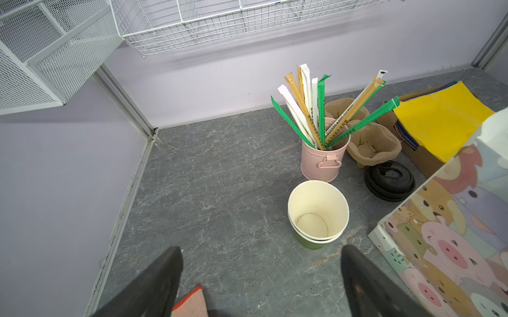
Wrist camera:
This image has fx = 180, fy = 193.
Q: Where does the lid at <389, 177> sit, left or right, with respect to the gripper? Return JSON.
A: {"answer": "right"}
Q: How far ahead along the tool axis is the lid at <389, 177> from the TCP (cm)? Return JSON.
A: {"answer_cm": 25.4}
